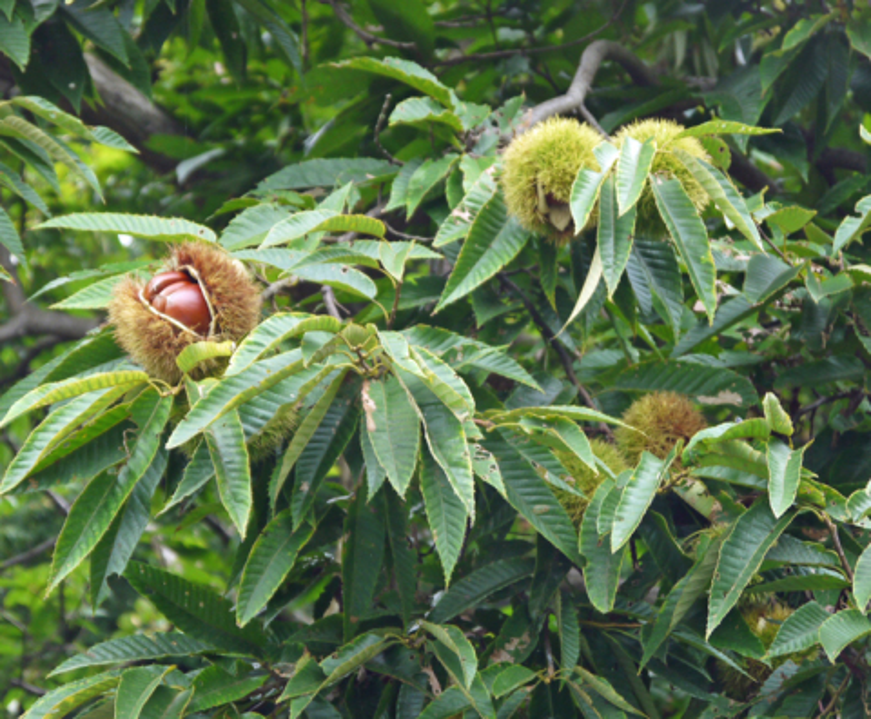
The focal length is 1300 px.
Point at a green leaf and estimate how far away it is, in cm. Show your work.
Position in the image: (111, 491)
Edges: (48, 590), (171, 398)
Size in pixels = √((171 - 48)² + (590 - 398)²) = 228 px
Physical size ≈ 11.0 cm
Depth = focal length × physical size / size in pixels = 1300 × 11.0 / 228 = 62.7 cm
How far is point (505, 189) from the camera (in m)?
0.707
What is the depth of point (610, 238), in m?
0.644
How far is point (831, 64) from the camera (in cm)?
94.6
